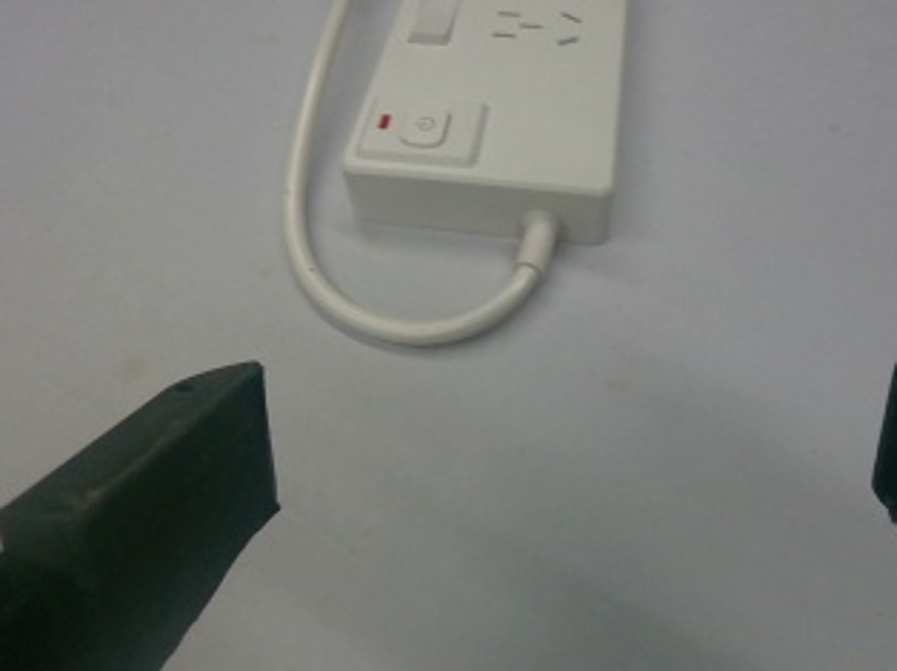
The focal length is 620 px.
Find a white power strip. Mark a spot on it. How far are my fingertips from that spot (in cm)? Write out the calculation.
Where the fingertips would meet: pixel (562, 378), depth ≈ 11.2 cm
White power strip: pixel (487, 132), depth ≈ 19.8 cm
Ahead = object depth − fingertip depth = 19.8 − 11.2 = 8.6 cm
Right of the fingertips ≈ -1.7 cm
Down from the fingertips ≈ -7.3 cm
Total distance = √(ahead² + right² + down²) = √(8.6² + (-1.7)² + (-7.3)²) = 11.4 cm
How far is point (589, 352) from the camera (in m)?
0.187
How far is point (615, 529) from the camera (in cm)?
16.2
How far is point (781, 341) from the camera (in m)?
0.189
